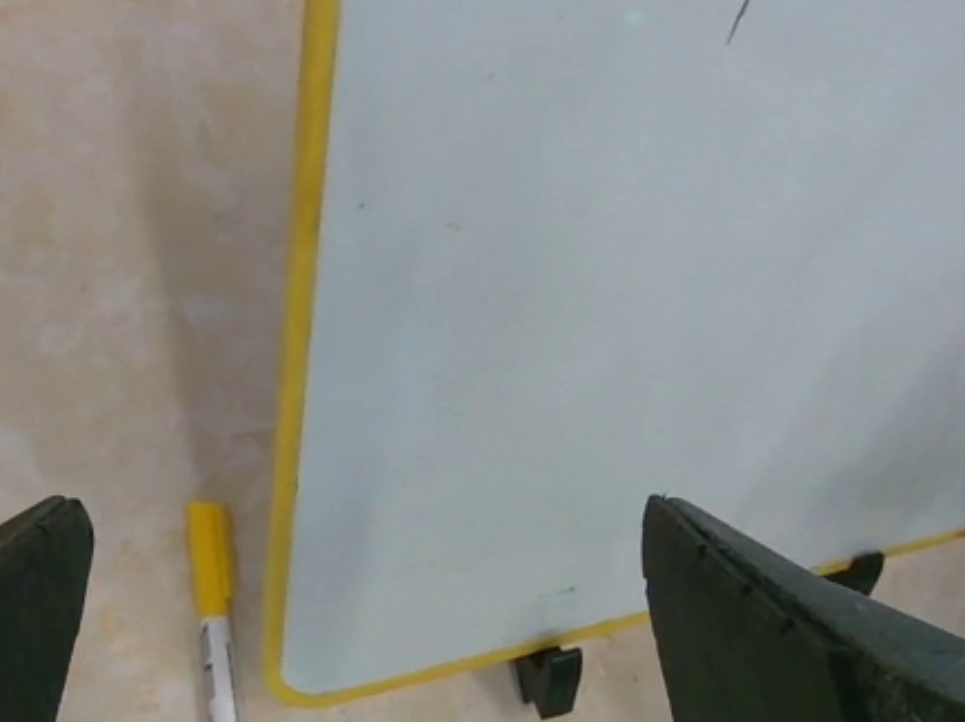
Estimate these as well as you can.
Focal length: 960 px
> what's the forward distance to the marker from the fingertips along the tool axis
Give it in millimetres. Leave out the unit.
92
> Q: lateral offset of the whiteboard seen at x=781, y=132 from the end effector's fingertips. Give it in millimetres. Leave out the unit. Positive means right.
+110
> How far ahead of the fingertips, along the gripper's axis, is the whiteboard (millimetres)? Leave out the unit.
135
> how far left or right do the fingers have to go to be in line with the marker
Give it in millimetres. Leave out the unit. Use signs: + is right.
-52
